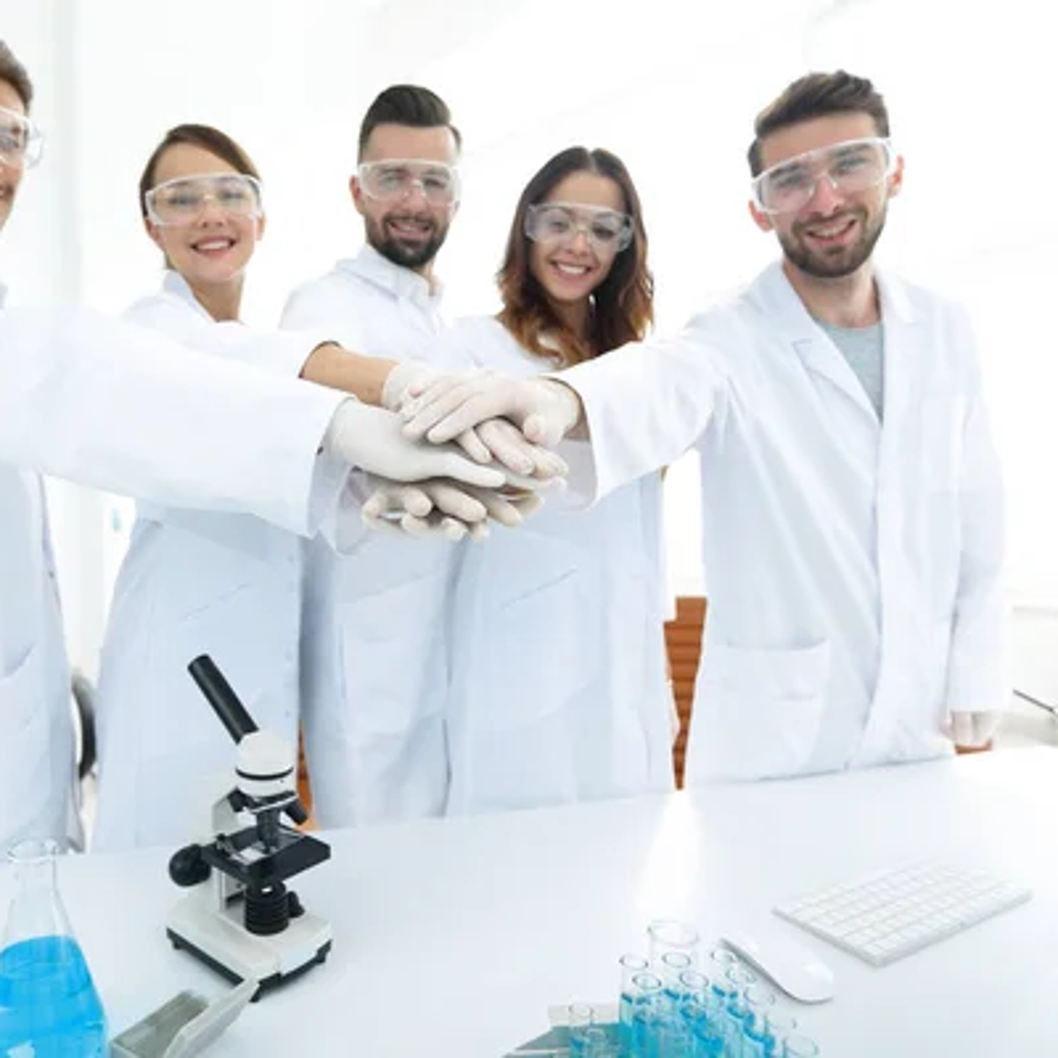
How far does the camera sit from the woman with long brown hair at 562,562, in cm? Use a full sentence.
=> Along the camera's viewing axis, the woman with long brown hair at 562,562 is 160.3 cm out.
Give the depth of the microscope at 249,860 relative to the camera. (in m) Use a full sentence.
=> Seen from the camera, the microscope at 249,860 lies at a depth of 0.970 m.
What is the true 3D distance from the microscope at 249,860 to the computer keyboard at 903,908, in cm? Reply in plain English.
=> Straight-line distance, the microscope at 249,860 to the computer keyboard at 903,908: 64.4 cm.
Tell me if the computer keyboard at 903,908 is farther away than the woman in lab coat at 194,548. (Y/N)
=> N.
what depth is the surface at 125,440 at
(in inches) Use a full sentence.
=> From where the picture was taken, the surface at 125,440 is about 46.0 in away.
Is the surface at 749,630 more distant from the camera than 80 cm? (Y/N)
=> Y.
